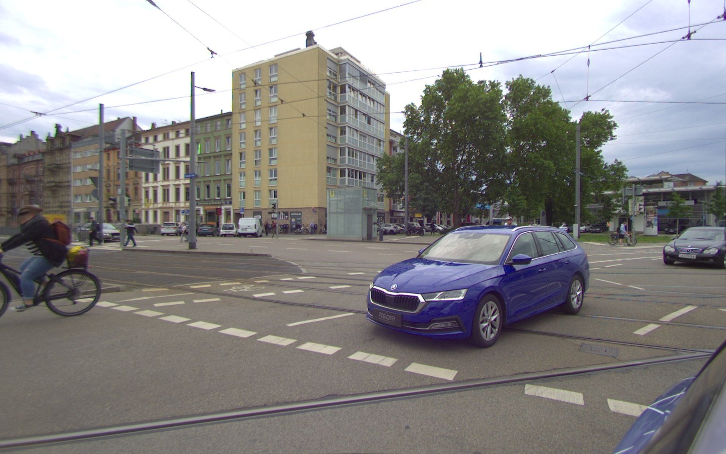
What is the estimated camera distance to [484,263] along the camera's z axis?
500 cm

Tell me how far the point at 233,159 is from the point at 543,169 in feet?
133

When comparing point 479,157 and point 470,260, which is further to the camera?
point 479,157

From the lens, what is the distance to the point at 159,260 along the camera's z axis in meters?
16.1

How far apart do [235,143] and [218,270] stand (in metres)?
45.2

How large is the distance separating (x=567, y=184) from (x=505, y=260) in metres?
50.0

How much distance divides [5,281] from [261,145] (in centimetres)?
4782

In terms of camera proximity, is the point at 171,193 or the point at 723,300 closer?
the point at 723,300

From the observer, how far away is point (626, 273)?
1135cm

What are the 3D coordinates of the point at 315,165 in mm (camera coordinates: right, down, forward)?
(-5228, -6820, 46446)

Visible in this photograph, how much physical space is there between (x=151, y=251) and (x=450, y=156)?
106 feet

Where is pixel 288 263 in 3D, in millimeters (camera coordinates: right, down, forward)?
(-2654, 1496, 14345)

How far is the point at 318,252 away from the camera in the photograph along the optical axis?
63.4 feet

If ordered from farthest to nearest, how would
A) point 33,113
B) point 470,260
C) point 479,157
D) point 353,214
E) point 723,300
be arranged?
point 479,157, point 353,214, point 33,113, point 723,300, point 470,260

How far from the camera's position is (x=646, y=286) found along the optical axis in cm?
909

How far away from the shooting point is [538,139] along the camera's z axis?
156ft

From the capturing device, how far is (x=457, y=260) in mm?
5403

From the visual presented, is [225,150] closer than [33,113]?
No

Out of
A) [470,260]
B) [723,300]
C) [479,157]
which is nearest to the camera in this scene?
[470,260]

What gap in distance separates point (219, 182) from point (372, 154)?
23.1m

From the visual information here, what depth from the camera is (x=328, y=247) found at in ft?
71.2

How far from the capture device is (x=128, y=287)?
8988 millimetres

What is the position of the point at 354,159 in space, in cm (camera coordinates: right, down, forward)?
(-50, -832, 5130)
